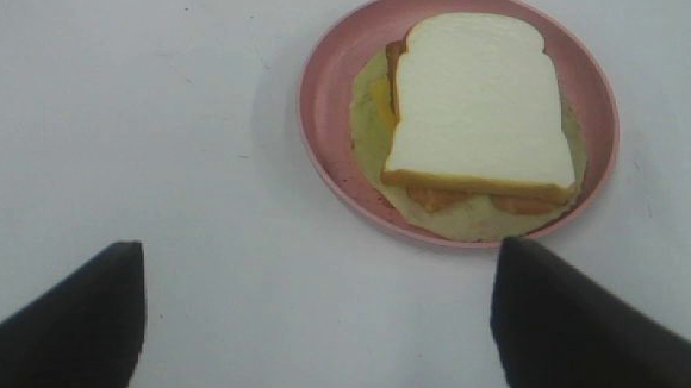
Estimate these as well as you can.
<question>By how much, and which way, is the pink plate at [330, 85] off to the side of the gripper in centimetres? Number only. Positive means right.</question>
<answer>1.5</answer>
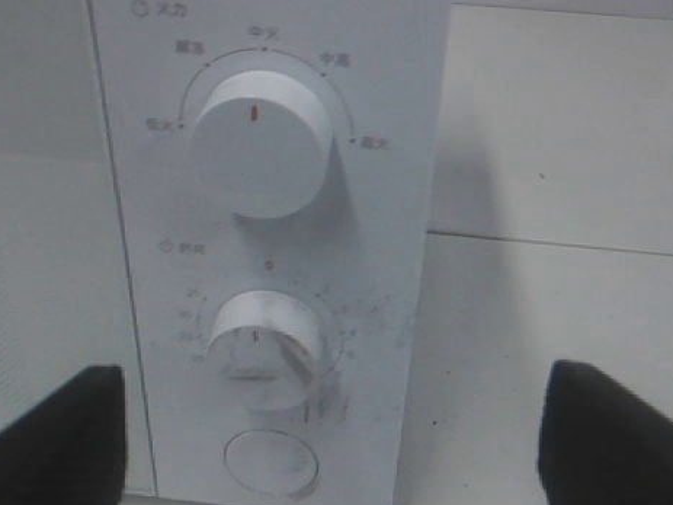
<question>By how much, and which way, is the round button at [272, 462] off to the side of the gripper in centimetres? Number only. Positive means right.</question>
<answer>-2.1</answer>
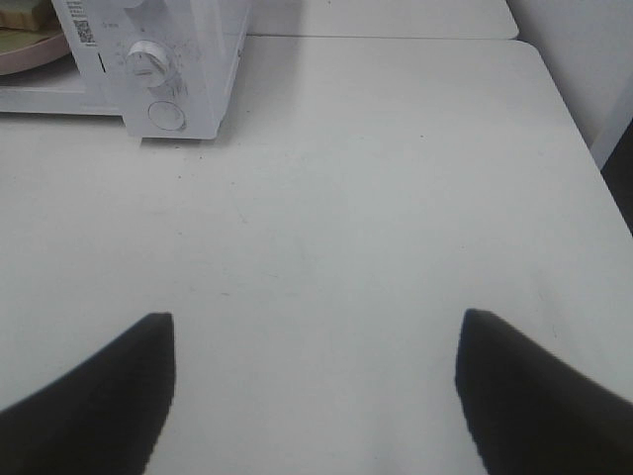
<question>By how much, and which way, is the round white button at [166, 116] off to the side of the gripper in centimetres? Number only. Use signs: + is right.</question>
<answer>-14.3</answer>
